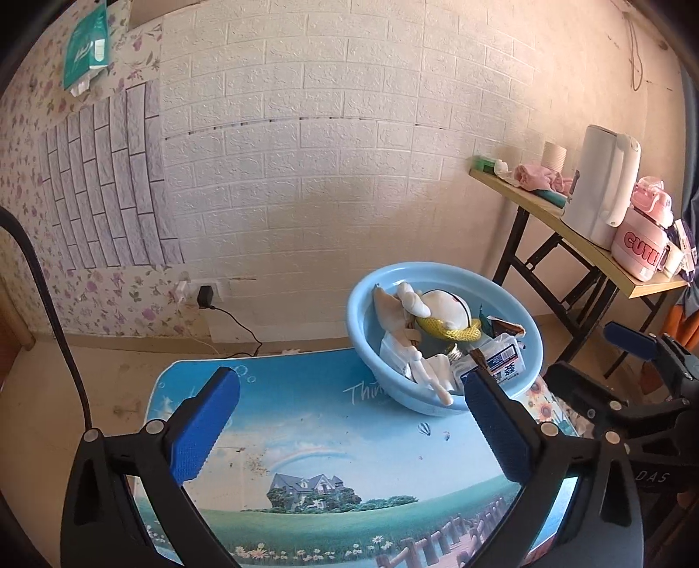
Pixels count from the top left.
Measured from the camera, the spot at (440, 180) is 0.705 m away.
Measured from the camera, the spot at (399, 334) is 0.338 m away.
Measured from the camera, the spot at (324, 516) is 0.196 m away.
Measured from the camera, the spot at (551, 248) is 0.633 m away.
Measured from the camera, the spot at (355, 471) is 0.241 m away.
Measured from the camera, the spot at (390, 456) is 0.256 m away.
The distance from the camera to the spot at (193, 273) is 0.773 m.
